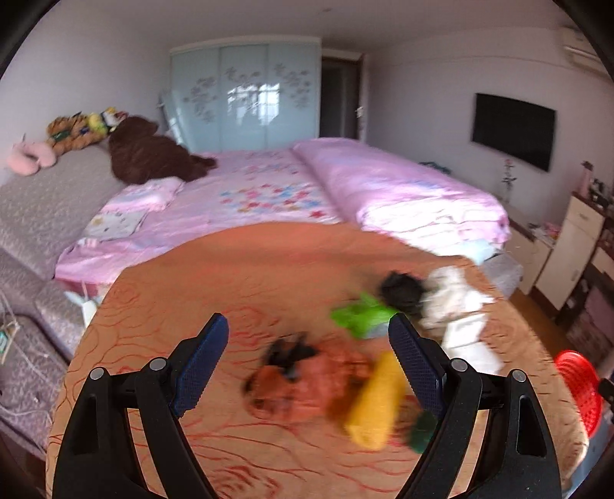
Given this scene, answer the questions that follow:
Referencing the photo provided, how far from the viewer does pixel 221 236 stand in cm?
41.8

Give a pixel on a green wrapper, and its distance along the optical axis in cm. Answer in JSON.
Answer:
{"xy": [361, 317], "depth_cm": 22.9}

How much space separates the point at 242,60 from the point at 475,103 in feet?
9.917

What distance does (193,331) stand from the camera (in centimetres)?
22.1

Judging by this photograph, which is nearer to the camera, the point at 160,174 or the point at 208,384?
the point at 208,384

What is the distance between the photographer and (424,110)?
227.8 cm

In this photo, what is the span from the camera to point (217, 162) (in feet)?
5.084

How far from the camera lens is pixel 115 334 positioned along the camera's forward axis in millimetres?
195

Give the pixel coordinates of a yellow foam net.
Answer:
(374, 407)

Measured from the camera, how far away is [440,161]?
2.279 meters

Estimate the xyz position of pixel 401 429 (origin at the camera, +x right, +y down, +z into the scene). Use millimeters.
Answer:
(78, 144, 146)

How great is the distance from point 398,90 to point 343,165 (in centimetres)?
284.3

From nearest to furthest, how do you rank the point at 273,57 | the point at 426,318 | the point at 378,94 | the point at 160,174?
1. the point at 426,318
2. the point at 160,174
3. the point at 273,57
4. the point at 378,94

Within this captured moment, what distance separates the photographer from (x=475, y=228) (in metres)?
0.776

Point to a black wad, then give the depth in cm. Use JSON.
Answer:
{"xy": [403, 290], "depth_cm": 24.6}

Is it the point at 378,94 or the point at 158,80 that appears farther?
the point at 378,94

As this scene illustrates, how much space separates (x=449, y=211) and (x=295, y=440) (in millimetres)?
823

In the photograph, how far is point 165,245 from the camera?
0.629 metres

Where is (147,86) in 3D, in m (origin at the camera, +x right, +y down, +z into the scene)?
(-1.891, -2.012, 1.772)

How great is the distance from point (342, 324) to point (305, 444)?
13.1cm

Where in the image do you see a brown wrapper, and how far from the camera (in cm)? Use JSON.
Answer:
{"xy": [303, 384], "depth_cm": 13.8}
